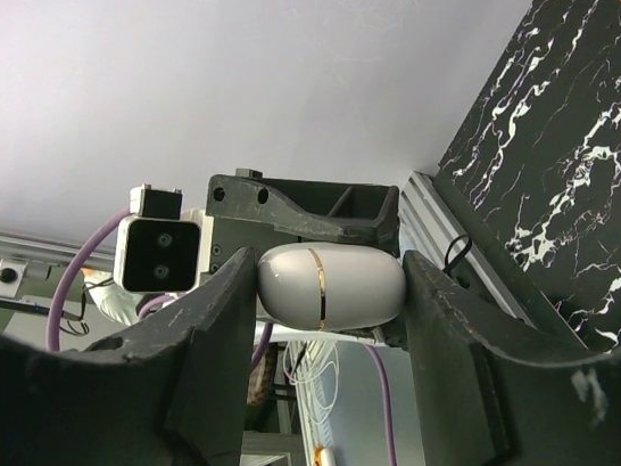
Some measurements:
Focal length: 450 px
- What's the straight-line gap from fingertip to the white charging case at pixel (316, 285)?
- 29 mm in a straight line.
